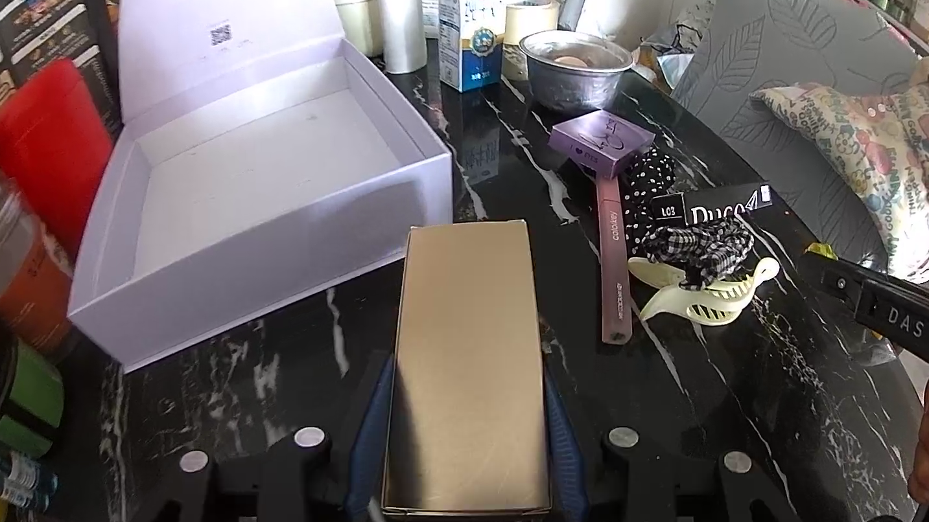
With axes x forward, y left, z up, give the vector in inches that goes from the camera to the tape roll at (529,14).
(15.8, -3.2, 11.3)
